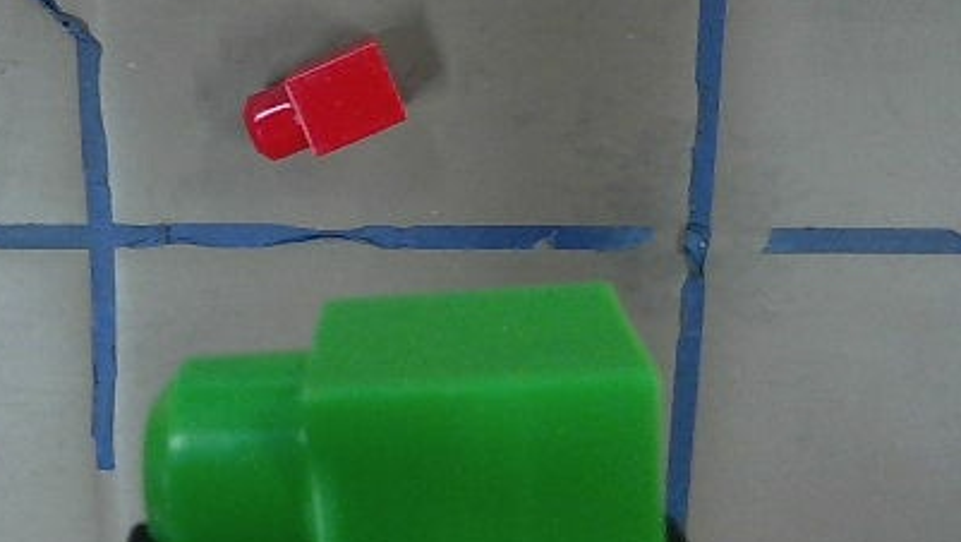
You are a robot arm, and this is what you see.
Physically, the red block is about 0.056 m in length.
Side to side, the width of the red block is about 0.031 m.
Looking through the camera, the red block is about 0.400 m away.
